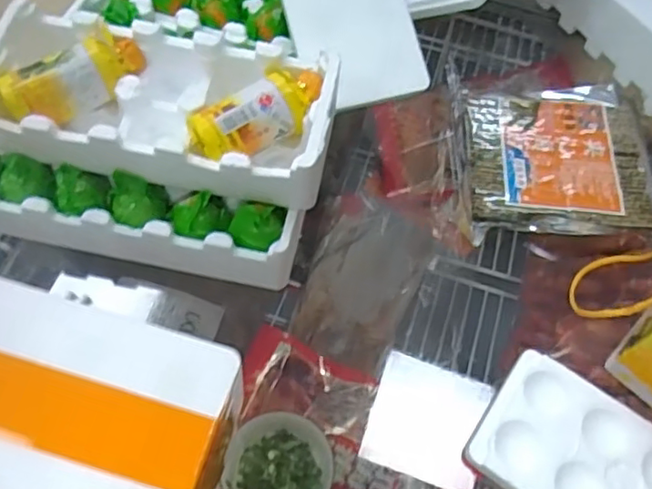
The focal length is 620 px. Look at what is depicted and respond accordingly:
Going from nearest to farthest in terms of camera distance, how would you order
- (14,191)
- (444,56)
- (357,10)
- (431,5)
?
(14,191), (357,10), (431,5), (444,56)

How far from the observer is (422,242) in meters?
0.89

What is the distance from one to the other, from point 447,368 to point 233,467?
311mm

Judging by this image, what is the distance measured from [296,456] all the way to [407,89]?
0.40 meters

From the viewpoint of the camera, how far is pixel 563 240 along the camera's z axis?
786mm

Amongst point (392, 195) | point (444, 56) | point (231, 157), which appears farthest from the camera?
point (392, 195)

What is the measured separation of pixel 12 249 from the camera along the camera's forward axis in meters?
0.65

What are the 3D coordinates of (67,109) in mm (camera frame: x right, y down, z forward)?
(-219, -114, 526)

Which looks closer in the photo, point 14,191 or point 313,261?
point 14,191

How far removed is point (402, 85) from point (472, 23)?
1.013 ft

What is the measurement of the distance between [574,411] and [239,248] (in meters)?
0.32

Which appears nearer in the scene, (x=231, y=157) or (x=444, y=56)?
(x=231, y=157)

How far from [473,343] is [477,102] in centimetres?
32.8

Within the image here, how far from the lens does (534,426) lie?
532 millimetres

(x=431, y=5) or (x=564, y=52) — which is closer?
(x=431, y=5)

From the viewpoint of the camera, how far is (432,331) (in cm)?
84.5

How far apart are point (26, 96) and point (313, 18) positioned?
27.5 cm

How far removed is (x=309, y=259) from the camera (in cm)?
85.9

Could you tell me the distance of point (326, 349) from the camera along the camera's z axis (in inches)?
30.83

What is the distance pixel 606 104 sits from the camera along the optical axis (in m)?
0.69

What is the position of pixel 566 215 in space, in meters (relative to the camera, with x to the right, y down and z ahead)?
(0.240, -0.029, 0.622)

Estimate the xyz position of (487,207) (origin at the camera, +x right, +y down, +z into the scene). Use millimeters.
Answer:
(160, -37, 617)

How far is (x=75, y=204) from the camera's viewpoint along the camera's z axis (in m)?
0.56
